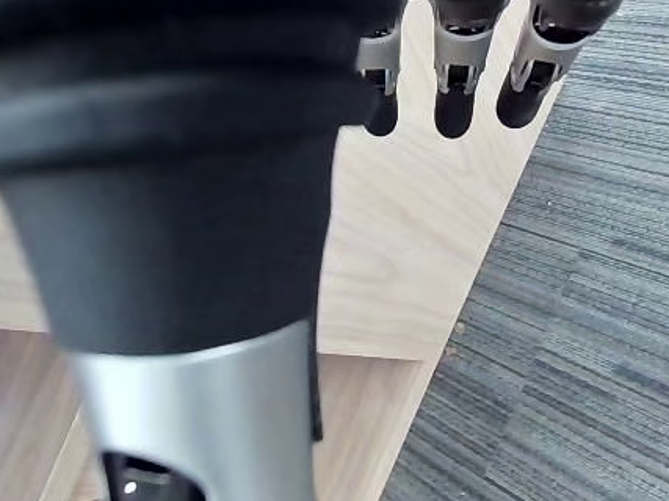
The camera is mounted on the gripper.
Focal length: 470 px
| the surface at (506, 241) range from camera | 622 millimeters |
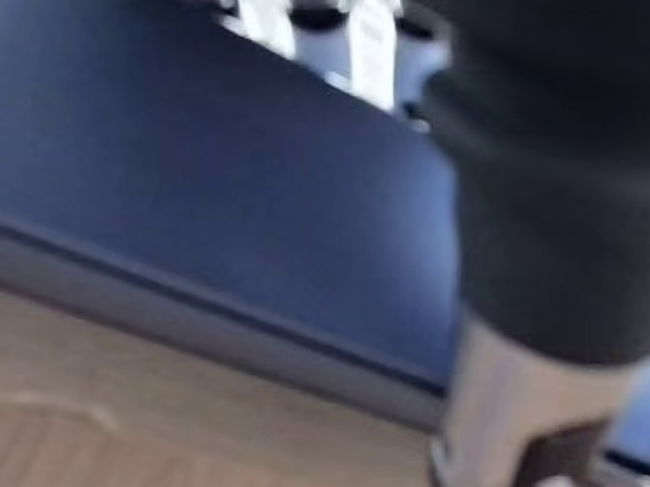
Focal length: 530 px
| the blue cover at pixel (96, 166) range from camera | 85 millimeters |
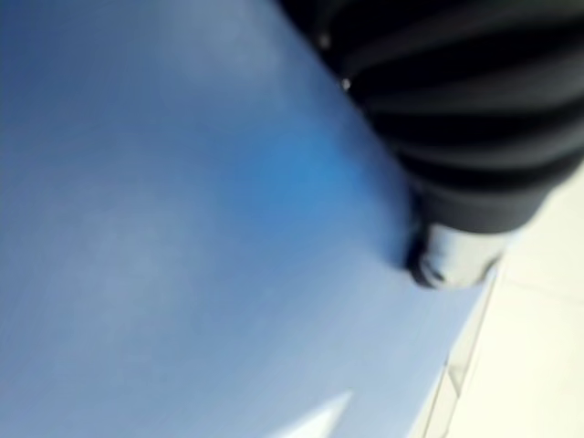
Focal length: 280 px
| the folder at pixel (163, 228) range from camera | 85 millimeters |
